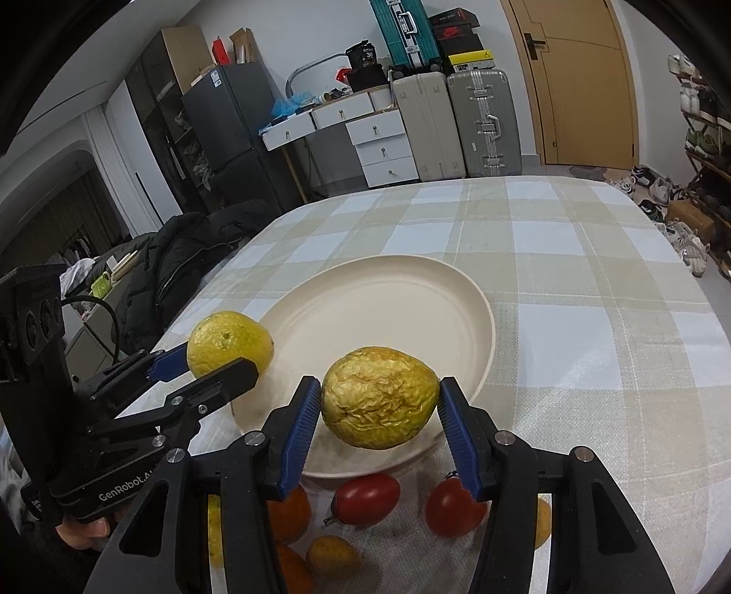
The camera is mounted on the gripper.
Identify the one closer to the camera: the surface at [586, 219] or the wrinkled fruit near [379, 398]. the wrinkled fruit near [379, 398]
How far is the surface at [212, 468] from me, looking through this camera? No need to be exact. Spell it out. six centimetres
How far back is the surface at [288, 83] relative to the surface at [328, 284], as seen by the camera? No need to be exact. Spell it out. one hundred thirty-one centimetres
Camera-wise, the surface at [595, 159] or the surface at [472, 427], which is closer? the surface at [472, 427]
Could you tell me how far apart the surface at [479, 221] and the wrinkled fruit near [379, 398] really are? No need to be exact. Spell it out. thirty-one centimetres
